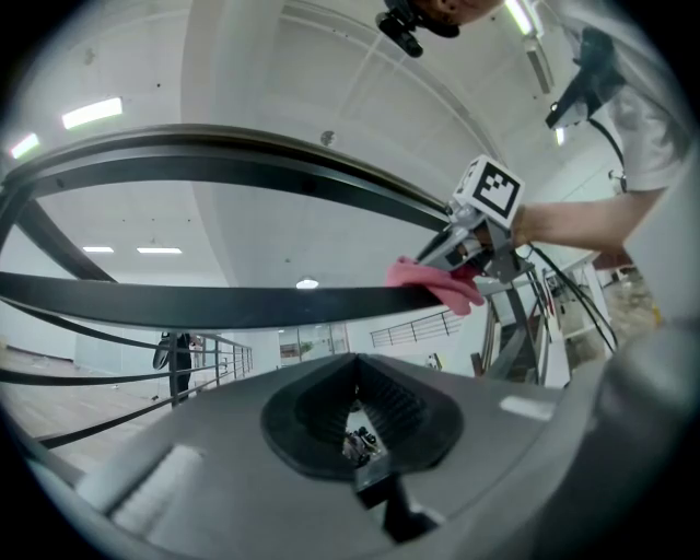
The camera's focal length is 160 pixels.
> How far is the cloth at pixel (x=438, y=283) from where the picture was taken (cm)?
Approximately 21.6 cm.
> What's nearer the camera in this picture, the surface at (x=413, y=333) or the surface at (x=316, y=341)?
The surface at (x=413, y=333).
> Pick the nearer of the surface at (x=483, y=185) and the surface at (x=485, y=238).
The surface at (x=483, y=185).
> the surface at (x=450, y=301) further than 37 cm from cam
No.
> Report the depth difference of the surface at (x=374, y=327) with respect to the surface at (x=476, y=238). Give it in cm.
Approximately 738.5 cm.
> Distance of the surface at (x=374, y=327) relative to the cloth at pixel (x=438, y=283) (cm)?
Approximately 789.7 cm.
